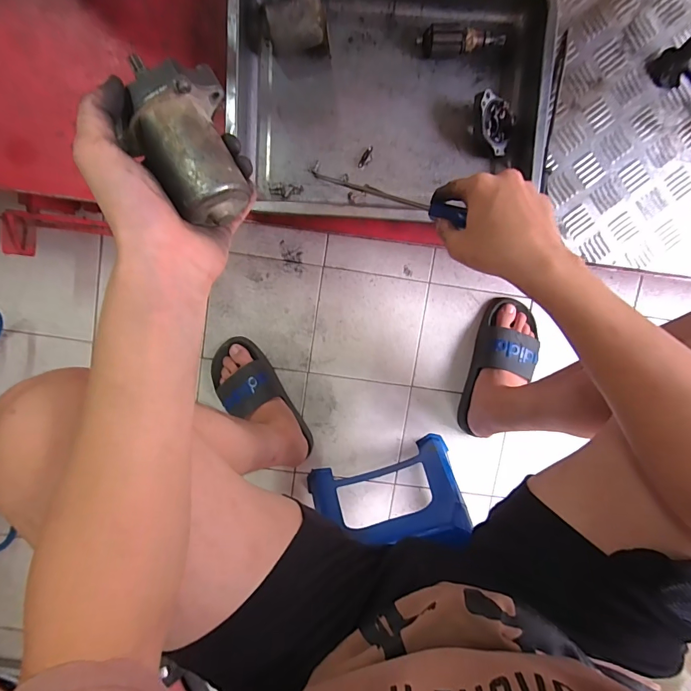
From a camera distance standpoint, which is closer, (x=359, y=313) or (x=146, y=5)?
(x=146, y=5)

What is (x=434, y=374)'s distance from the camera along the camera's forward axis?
29.78 inches

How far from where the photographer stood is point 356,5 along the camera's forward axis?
0.50 m

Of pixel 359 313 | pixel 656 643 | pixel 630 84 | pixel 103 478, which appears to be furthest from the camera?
pixel 359 313

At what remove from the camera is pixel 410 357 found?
750mm

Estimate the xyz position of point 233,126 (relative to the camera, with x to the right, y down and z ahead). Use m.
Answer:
(-0.136, -0.265, 0.476)

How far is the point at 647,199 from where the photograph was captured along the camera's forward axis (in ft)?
1.80

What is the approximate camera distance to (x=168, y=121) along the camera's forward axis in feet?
0.80

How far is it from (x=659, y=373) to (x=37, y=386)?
435 millimetres

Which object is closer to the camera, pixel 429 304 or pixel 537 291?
pixel 537 291

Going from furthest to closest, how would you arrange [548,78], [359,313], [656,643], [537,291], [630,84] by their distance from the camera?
[359,313] → [630,84] → [548,78] → [656,643] → [537,291]

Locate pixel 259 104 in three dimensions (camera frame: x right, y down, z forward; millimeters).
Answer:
(-112, -313, 511)

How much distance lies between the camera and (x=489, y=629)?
33.7cm

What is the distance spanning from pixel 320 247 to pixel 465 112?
31.2 cm

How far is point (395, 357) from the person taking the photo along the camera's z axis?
2.463ft

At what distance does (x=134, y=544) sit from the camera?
0.23 m

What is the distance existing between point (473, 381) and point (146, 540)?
0.62 m

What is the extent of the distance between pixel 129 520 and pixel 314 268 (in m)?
0.55

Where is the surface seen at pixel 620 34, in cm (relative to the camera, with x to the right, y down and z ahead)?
(36.1, -40.8, 51.6)

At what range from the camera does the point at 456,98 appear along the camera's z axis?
52.0 cm

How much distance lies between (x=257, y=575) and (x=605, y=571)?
30.3cm

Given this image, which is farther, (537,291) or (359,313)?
(359,313)

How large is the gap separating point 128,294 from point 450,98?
49.6 centimetres
